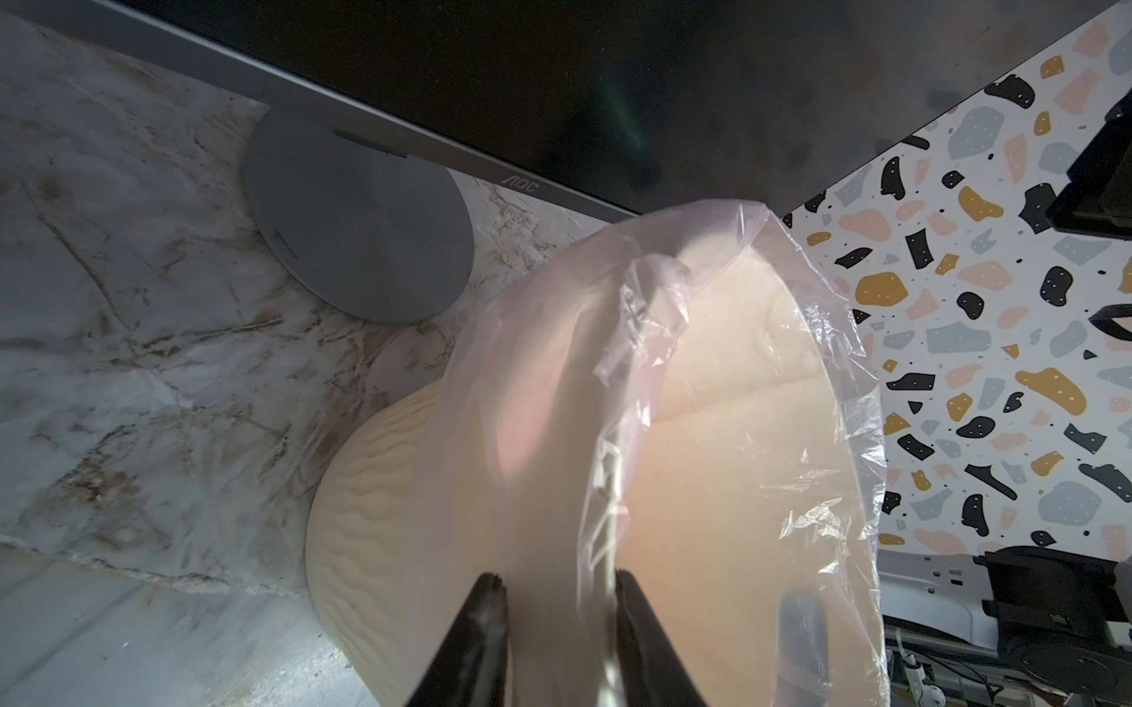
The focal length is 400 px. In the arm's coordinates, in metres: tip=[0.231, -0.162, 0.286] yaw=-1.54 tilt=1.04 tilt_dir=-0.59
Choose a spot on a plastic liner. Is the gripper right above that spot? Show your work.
Plastic liner: at (587, 443)
Spot straight below the gripper: (286, 535)
Offset right in the image ≈ -0.014 m, after correcting for the viewing angle (in raw pixels, the point is right of the landing spot)
Offset up in the image ≈ 0.029 m
Image right, in the arm's axes = (cos(yaw), sin(yaw)) = (cos(-1.54), sin(-1.54)) = (0.031, -1.000)
Image up, in the arm's axes = (-sin(yaw), cos(yaw)) = (1.000, 0.031)
Move = offset right × image right + offset up × image up = -0.014 × (0.031, -1.000) + 0.029 × (1.000, 0.031) = (0.029, 0.015) m
Goal = tip + move = (0.231, -0.162) + (0.029, 0.015) = (0.260, -0.147) m
Distance to move = √(0.029² + 0.015²) = 0.033 m
Lined up (within 0.02 m)? 0.033 ≥ 0.02, so no
